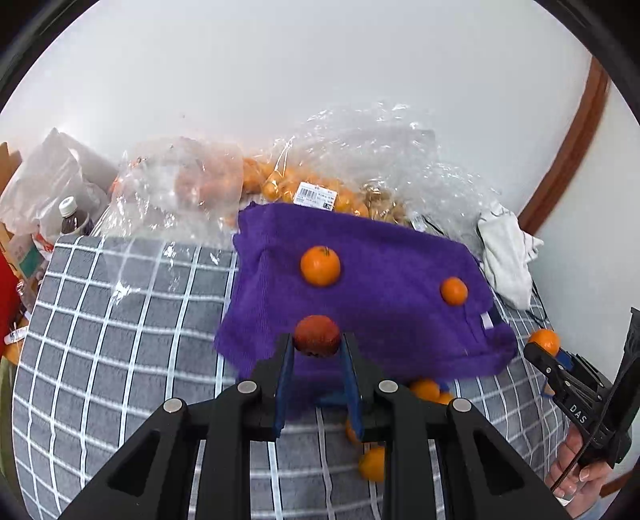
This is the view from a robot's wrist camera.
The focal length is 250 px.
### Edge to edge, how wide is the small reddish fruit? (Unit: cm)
2.3

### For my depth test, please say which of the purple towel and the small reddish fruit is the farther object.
purple towel

